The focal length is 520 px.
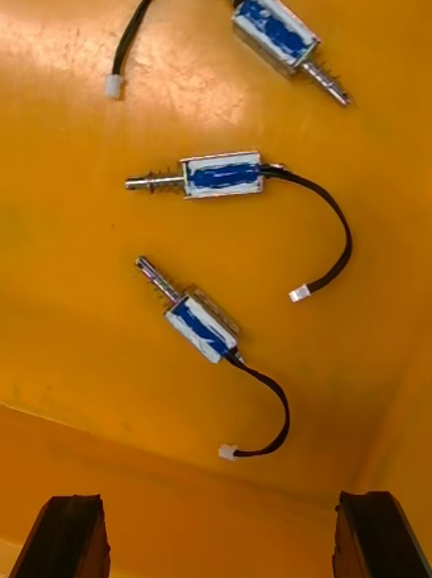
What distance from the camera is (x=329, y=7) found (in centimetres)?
18.7

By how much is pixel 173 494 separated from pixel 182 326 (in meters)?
0.075

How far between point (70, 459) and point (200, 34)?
0.599 ft

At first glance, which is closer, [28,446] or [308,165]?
[308,165]

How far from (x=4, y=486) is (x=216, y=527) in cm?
8.6

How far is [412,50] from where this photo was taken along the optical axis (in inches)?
7.47

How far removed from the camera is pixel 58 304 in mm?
226

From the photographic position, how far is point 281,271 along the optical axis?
0.708 feet

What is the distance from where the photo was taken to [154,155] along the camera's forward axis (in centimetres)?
20.6

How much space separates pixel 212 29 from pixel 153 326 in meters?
0.122

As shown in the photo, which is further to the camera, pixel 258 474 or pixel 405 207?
pixel 258 474

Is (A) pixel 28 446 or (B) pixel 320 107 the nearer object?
(B) pixel 320 107

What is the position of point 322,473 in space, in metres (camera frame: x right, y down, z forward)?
(0.049, 0.085, 0.241)

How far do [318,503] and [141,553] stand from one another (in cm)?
9.2

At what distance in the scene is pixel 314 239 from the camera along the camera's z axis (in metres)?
0.211

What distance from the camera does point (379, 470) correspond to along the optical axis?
0.227m

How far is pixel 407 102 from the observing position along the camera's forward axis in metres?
0.195

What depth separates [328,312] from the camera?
0.220 metres

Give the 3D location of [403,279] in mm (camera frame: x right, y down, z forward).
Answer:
(78, -4, 214)

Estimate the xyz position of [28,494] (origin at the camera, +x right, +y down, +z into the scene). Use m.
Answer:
(-0.072, 0.078, 0.202)

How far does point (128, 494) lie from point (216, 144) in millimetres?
148
